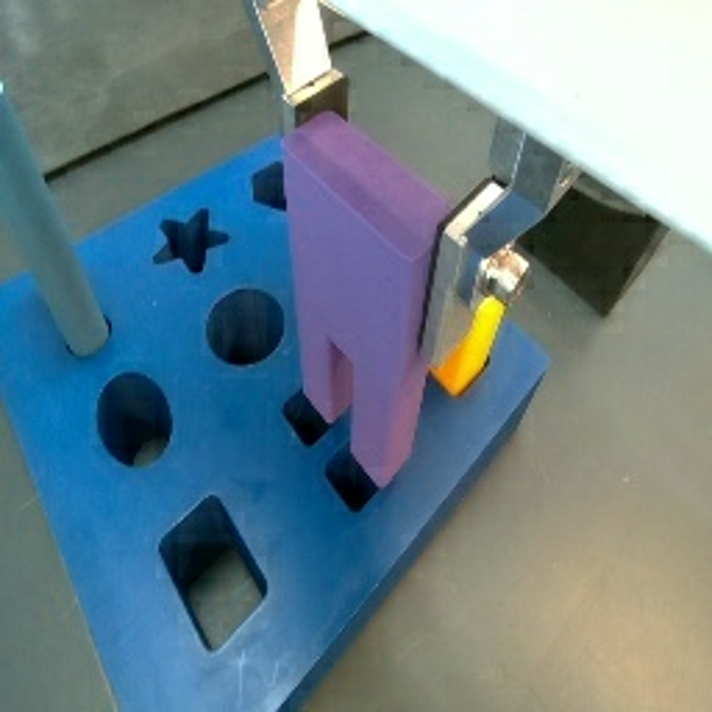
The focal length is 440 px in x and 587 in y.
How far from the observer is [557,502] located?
25.5cm

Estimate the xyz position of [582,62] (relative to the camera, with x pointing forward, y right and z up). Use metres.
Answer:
(0.063, 0.034, 0.032)

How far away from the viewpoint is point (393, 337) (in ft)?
0.436

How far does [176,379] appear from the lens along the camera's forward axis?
22.0 centimetres

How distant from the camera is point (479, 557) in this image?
0.777ft

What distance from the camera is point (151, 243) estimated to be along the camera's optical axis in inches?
10.45

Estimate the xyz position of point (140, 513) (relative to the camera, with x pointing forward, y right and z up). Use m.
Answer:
(0.187, -0.090, -0.050)

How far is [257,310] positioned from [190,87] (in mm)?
256

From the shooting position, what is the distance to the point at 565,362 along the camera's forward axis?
0.999 feet

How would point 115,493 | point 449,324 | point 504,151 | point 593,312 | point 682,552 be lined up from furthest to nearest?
point 593,312, point 682,552, point 115,493, point 449,324, point 504,151

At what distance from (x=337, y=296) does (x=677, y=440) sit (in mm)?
259

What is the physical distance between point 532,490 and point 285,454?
0.151 meters

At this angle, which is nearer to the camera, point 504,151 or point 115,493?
point 504,151

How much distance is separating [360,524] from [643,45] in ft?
0.528

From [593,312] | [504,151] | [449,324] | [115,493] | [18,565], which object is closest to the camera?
[504,151]

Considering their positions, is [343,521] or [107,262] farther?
[107,262]

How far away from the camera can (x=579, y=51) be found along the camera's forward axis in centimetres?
6.3

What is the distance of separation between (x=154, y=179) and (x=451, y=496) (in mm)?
320

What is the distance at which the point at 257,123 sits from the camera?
0.424 m

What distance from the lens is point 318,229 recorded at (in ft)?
0.455

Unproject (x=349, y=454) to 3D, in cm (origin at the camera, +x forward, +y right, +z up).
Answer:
(21.9, 0.1, -3.6)

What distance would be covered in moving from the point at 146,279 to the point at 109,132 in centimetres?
20.3

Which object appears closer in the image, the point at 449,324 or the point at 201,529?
the point at 449,324
